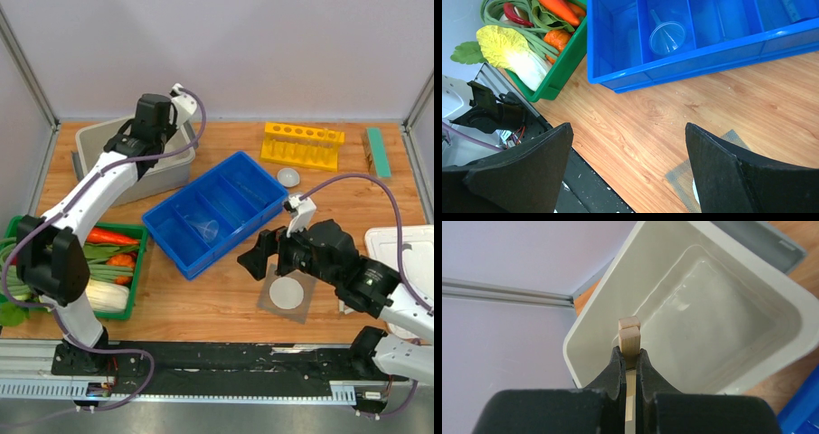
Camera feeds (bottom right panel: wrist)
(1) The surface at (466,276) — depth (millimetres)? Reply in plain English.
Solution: The surface at (466,276) sits 406 mm from the camera.
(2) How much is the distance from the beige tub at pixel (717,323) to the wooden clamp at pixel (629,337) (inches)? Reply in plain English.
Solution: distance from the beige tub at pixel (717,323) to the wooden clamp at pixel (629,337) is roughly 9.3 in
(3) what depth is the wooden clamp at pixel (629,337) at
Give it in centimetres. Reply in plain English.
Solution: The range from the camera to the wooden clamp at pixel (629,337) is 11.8 cm.
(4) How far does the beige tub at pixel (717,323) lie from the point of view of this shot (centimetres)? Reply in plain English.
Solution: The beige tub at pixel (717,323) appears at a camera distance of 30.9 cm.
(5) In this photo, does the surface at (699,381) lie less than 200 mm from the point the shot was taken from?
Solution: no
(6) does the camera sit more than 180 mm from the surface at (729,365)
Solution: yes
